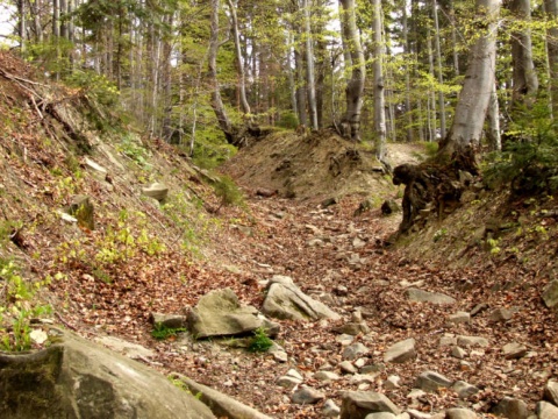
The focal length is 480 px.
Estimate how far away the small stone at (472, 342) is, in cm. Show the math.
Opposite edges: (456, 340), (488, 342)
Actual size ≈ 35.2 cm
Size in the image = √((488 - 456)² + (342 - 340)²) = 32 px
Depth = focal length · actual size / size in the image = 480 · 35.2 / 32 = 528.0 cm
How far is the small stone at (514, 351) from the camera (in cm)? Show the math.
Opposite edges: (502, 351), (527, 349)
Actual size ≈ 25.0 cm
Size in the image = √((527 - 502)² + (351 - 349)²) = 25 px
Depth = focal length · actual size / size in the image = 480 · 25.0 / 25 = 480.0 cm
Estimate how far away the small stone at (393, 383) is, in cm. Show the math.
Opposite edges: (384, 382), (399, 382)
Actual size ≈ 15.2 cm
Size in the image = 399 - 384 = 15 px
Depth = focal length · actual size / size in the image = 480 · 15.2 / 15 = 486.4 cm
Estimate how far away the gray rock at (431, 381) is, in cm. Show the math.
Opposite edges: (417, 376), (448, 387)
Actual size ≈ 31.3 cm
Size in the image = √((448 - 417)² + (387 - 376)²) = 33 px
Depth = focal length · actual size / size in the image = 480 · 31.3 / 33 = 455.3 cm
